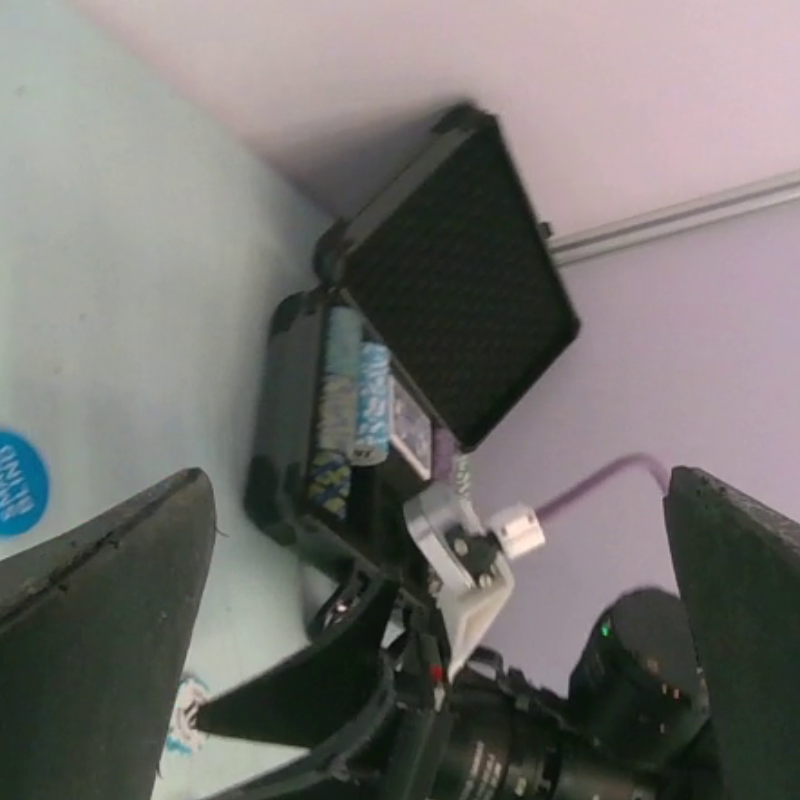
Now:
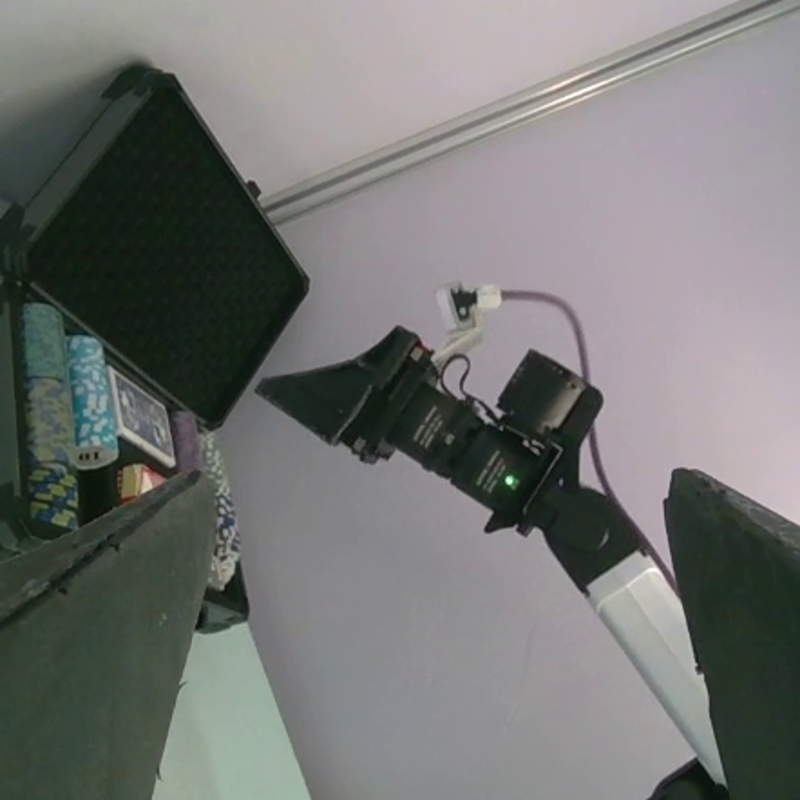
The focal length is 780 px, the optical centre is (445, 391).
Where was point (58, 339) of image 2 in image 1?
[355, 342]
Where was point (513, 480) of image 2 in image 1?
hidden
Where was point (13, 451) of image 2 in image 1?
[304, 436]
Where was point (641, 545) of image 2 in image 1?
out of view
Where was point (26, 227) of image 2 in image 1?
[347, 239]
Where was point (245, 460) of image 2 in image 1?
[492, 488]
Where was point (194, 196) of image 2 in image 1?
[492, 230]
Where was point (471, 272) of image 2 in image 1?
[750, 340]
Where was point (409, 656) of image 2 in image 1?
hidden
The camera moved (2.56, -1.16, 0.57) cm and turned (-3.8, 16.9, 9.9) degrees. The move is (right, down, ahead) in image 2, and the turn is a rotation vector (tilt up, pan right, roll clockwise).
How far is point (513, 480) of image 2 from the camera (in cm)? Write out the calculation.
Match in image 1: hidden, so can't triangulate
Depth by eye: about 56.7 cm
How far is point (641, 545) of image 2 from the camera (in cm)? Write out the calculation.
Match in image 1: out of view, so can't triangulate
Depth by eye: about 56.0 cm
